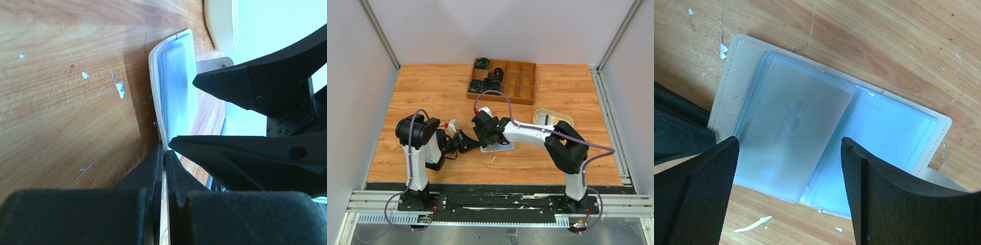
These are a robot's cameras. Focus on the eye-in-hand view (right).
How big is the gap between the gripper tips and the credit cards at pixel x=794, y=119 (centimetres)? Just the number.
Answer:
1.5
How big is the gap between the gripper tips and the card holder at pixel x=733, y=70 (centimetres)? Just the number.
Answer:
5.6
